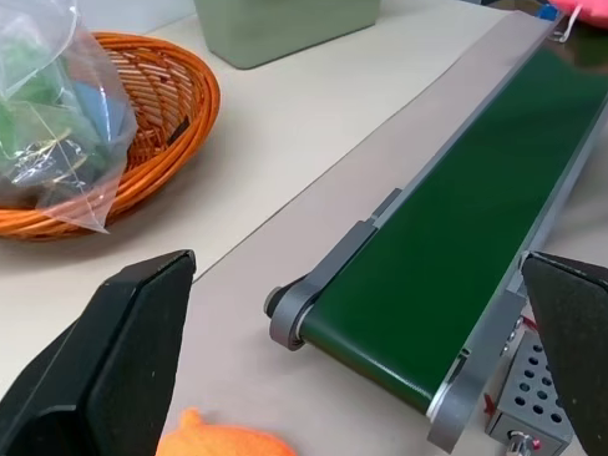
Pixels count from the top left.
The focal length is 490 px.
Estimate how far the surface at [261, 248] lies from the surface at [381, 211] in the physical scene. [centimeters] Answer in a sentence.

The Euclidean distance from the surface at [381, 211] to the surface at [261, 248] measures 11.1 cm.

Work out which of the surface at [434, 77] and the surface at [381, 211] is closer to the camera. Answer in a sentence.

Comparing the surface at [434, 77] and the surface at [381, 211], the smaller distance from the camera belongs to the surface at [381, 211].

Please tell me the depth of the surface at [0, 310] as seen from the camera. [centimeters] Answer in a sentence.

The distance from the camera to the surface at [0, 310] is 35.1 cm.

